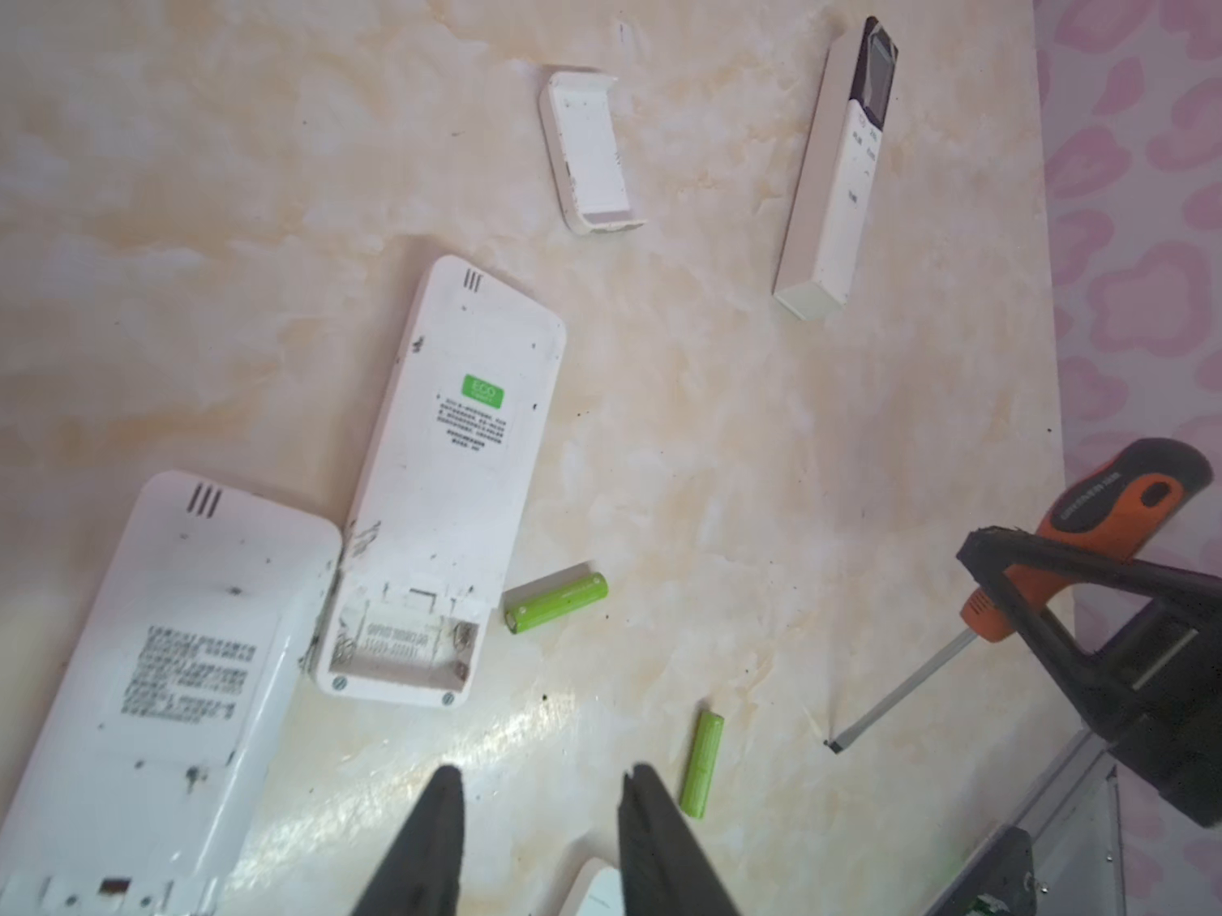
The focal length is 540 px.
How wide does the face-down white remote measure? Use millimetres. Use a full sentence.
The true width of the face-down white remote is 56 millimeters.

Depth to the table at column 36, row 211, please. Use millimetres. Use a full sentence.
From the viewpoint of this photo, the table is 141 millimeters away.

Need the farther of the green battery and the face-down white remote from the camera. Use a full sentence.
Ranking the green battery and the face-down white remote by depth, the farther comes out as the green battery.

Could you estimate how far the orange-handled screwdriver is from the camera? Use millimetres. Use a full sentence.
In camera coordinates, the orange-handled screwdriver has a depth of 220 millimeters.

